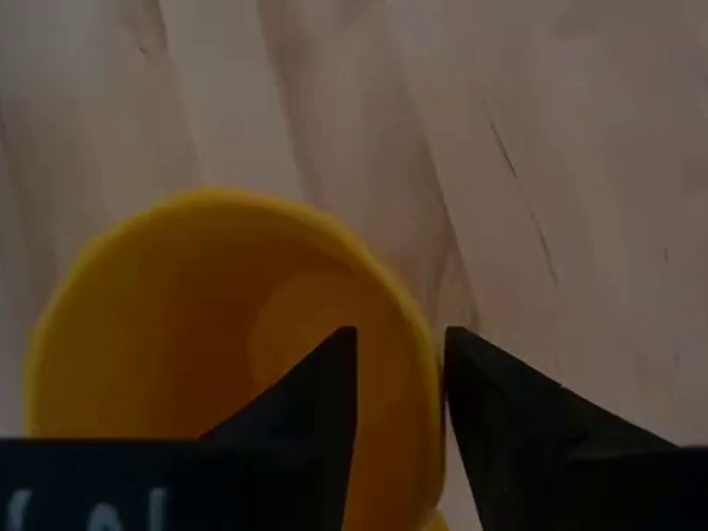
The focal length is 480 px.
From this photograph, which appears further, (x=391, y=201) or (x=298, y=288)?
(x=391, y=201)

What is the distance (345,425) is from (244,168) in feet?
0.433

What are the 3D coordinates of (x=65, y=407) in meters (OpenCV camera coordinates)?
(-0.058, 0.029, 0.097)

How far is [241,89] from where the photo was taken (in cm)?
19.2

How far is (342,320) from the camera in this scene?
0.491ft

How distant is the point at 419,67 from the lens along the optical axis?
179mm

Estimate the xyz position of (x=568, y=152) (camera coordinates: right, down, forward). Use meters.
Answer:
(0.076, -0.040, 0.168)

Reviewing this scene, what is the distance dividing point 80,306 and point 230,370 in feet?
0.189

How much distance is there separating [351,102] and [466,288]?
3.26 inches

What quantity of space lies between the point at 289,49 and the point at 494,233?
0.107 m

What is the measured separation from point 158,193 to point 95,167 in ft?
0.105

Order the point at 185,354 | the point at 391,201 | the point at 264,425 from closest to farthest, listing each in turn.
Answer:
the point at 264,425 → the point at 185,354 → the point at 391,201

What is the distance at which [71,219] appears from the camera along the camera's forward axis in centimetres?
20.3

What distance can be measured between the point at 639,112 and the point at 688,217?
0.131ft

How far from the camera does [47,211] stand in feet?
0.672

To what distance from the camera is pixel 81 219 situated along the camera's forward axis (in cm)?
20.2

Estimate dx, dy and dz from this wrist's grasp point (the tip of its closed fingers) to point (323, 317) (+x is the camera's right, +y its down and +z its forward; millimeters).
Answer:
(-22, -4, 41)

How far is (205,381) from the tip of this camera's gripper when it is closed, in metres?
0.064

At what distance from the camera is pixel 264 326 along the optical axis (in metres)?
0.152

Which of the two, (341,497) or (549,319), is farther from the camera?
(549,319)

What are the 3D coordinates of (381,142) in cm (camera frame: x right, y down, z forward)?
(1.0, -4.6, 18.0)

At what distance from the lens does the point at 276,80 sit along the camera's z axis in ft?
0.621

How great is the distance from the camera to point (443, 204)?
17.5cm

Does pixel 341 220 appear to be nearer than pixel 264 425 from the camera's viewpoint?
No

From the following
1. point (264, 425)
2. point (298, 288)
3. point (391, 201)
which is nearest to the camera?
point (264, 425)

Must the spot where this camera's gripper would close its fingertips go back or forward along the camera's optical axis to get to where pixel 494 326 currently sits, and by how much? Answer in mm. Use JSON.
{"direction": "forward", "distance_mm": 60}

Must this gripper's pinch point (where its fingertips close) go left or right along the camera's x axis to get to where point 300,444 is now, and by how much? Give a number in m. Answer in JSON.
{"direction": "left", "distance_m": 0.019}
